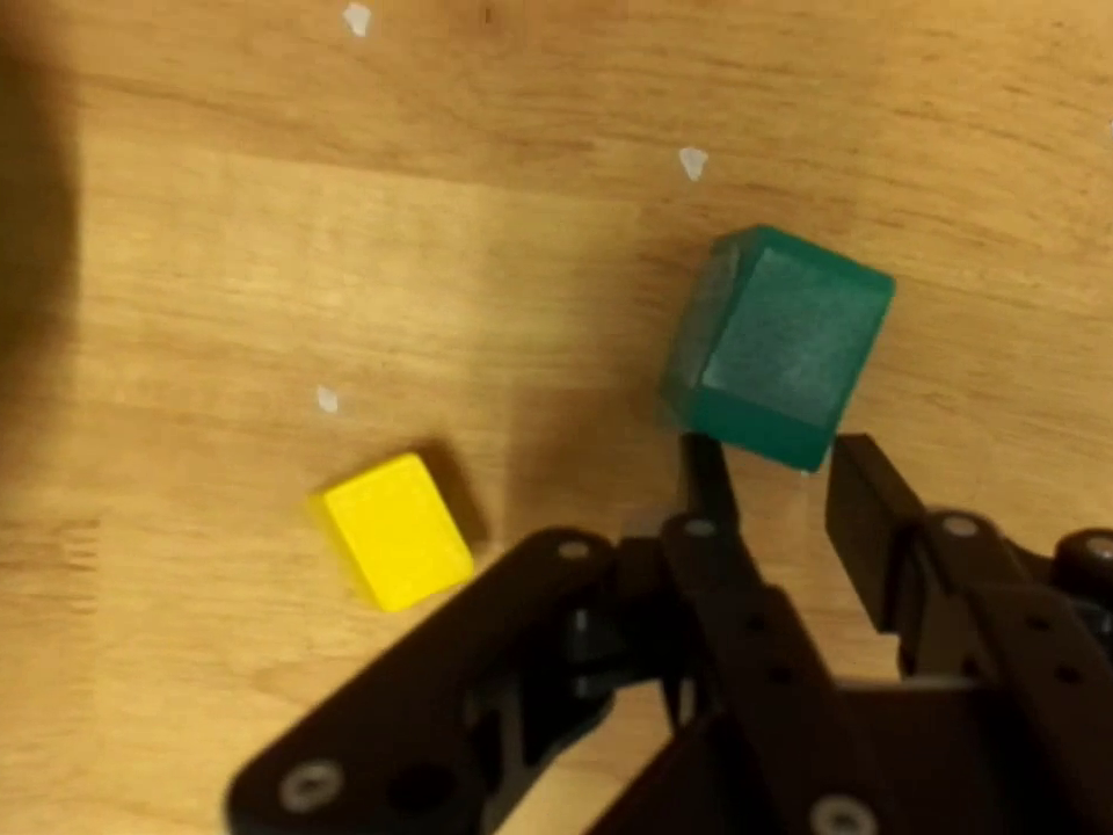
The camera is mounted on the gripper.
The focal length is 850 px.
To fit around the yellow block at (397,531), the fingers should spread 2.2 cm.
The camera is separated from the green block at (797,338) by 14.9 cm.
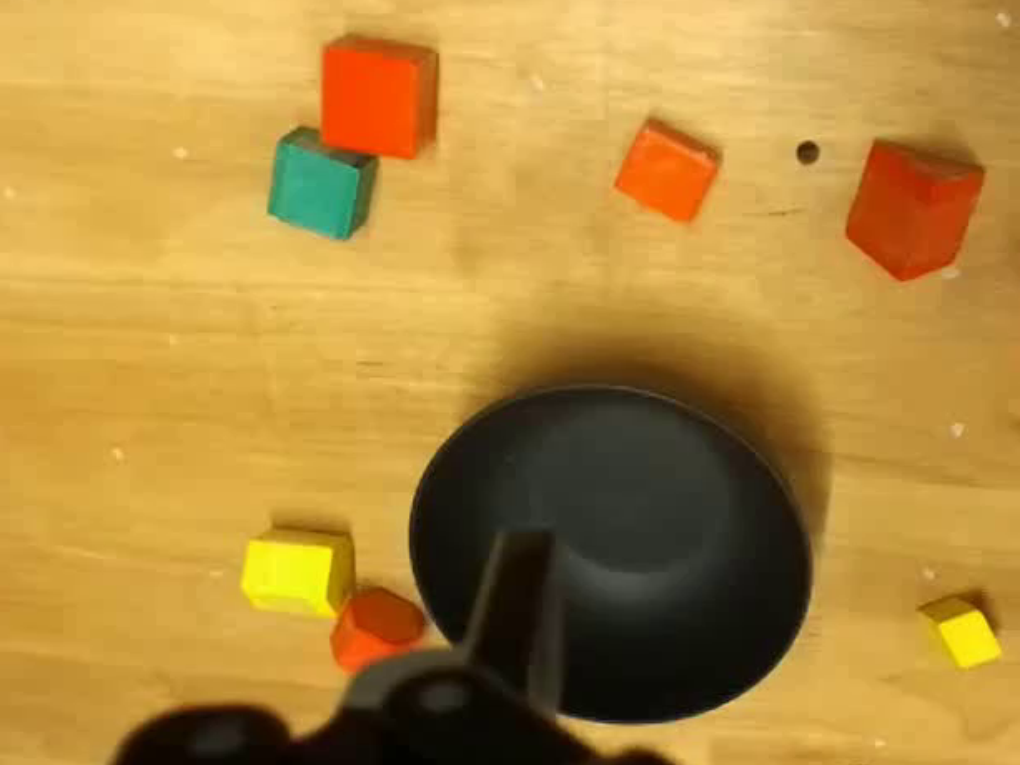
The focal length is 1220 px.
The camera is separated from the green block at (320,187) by 48.6 cm.
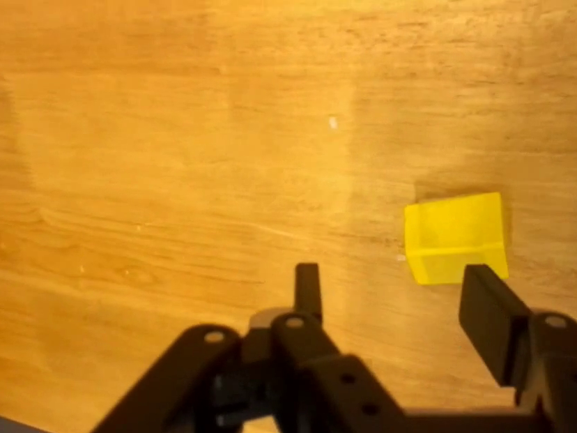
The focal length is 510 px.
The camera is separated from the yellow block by 22.5 cm.
